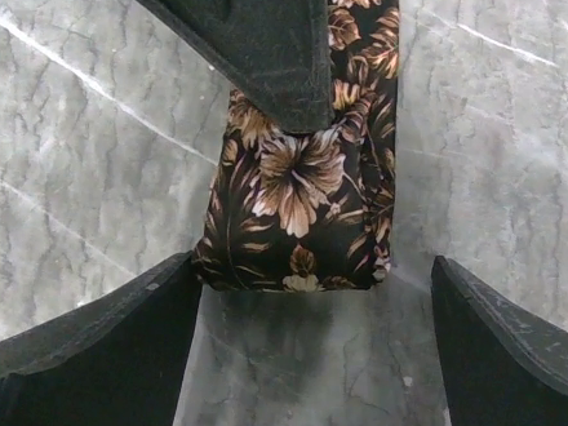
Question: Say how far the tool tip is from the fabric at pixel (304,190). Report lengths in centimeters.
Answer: 2.9 cm

